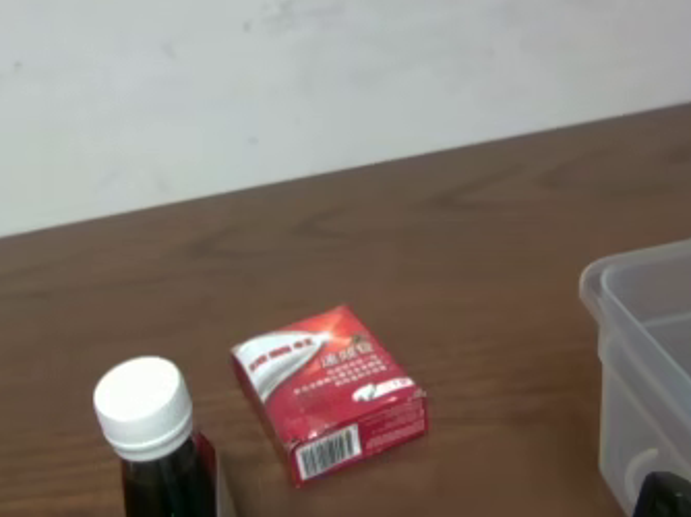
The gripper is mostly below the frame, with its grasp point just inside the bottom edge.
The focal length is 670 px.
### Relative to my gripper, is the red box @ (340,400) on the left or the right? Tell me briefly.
Looks like right.

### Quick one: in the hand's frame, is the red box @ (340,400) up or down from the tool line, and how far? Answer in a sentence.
In the gripper's frame, the vertical correction needed to align with the red box @ (340,400) is 119 millimeters down.

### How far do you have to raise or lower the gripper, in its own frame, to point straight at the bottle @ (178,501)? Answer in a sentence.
For the arm to point straight at the bottle @ (178,501), its up/down shift in the tool frame is 98 millimeters down.

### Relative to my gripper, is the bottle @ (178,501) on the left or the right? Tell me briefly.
Looks like left.

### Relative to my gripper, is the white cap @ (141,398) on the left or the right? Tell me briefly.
Looks like left.

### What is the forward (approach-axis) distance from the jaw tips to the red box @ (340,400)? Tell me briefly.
186 millimeters more.

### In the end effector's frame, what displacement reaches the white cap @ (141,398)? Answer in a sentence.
You'd move 50 millimeters to the left, 61 millimeters down and 109 millimeters forward.

